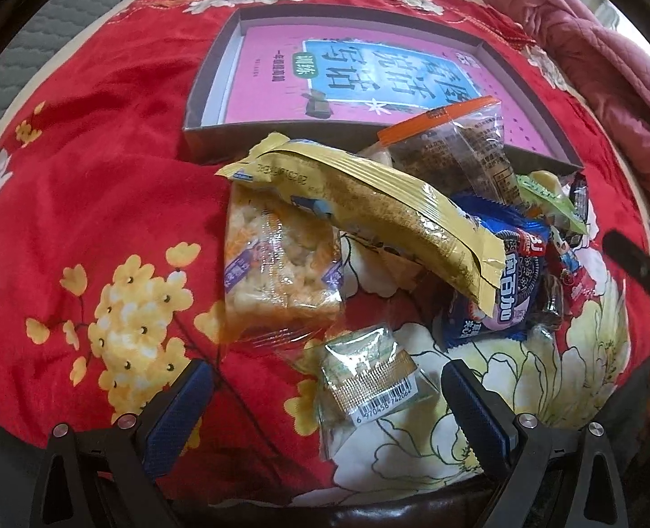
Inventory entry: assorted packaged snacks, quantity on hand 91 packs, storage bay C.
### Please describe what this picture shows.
Several packaged snacks lie beside an open box on floral fabric, with gripper jaws visible at the lower edge of the view.

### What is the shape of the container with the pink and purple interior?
Rectangular

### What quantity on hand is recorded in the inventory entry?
91 packs

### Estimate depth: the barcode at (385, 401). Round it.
Judging by eye, the barcode at (385, 401) is 9 centimetres from the camera.

